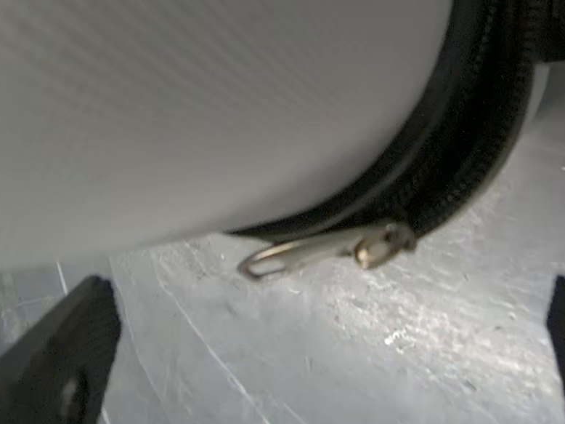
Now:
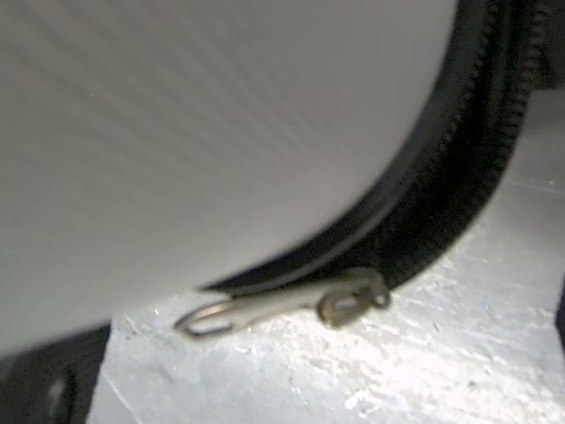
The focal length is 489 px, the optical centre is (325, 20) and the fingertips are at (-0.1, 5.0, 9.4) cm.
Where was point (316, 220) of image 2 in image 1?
[342, 175]
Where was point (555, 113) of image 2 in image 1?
out of view
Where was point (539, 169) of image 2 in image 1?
[563, 135]
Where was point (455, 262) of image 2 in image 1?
[483, 218]
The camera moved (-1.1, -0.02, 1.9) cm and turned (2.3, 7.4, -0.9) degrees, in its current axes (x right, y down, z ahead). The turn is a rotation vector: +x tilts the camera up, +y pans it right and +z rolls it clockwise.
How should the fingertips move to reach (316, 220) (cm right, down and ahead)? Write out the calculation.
In image 1: (342, 175)
Lens distortion: small
With the camera's turn undone = (342, 175) rotated by (-2.3, -7.4, 0.9) degrees = (276, 197)
Shift in x = 276 - 316 = -40 px
Pixels from centre = 276 - 325 = -49 px
Depth = (focal length · move right - pixels from centre · move ahead) / shift = (489 · (-1.1) - (-49) · 1.9) / (-40) = (-537.9 - (-93.1)) / (-40) = -444.8 / (-40) = 11.1 cm
Right of the camera ≈ -0.2 cm
Down from the camera ≈ 4.3 cm
From the fingertips = (right, down, depth) - fingertips = (-0.2, 4.3, 11.1) - (-0.1, 5.0, 9.4) = (-0.1, -0.7, 1.7) cm
Between the fingers? no
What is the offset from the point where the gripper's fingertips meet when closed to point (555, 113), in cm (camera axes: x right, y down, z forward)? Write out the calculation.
In image 1: out of view, so can't triangulate
Depth ≈ 17.2 cm
Right of the camera ≈ 8.0 cm
Down from the camera ≈ 3.1 cm
From the fingertips = (right, down, depth) - fingertips = (8.0, 3.1, 17.2) - (-0.1, 5.0, 9.4) = (8.1, -1.9, 7.8) cm
Between the fingers? no
